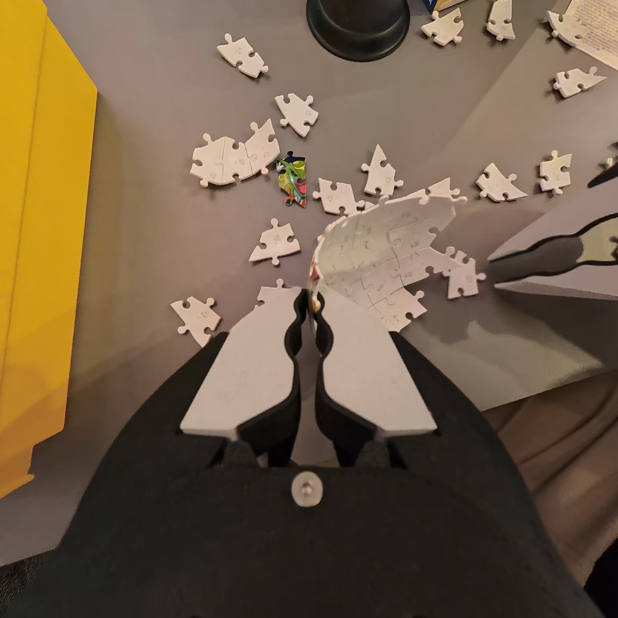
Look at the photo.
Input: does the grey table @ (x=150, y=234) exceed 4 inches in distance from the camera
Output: Yes
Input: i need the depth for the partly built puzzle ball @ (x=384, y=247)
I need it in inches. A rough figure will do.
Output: 7 inches
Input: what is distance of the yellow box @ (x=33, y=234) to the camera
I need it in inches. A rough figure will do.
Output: 6 inches
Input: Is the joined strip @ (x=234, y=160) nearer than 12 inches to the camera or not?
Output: Yes
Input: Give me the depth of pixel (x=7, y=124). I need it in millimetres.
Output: 137 millimetres
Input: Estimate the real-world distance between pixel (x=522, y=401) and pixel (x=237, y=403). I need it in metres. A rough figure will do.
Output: 0.30 metres
